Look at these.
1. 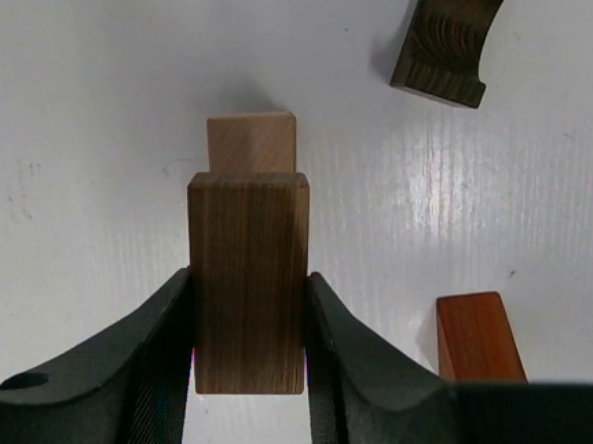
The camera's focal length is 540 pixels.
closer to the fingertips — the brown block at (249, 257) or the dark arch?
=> the brown block
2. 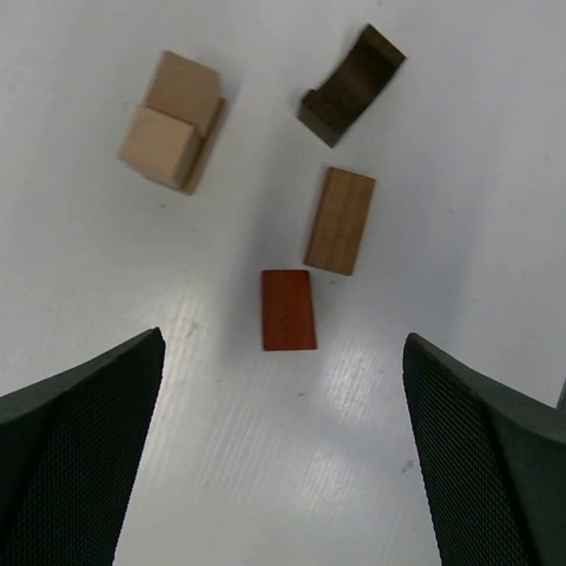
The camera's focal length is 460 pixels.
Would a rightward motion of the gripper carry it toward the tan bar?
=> yes
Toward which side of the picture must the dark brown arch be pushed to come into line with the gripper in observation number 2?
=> left
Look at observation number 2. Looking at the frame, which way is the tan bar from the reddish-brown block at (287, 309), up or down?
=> up
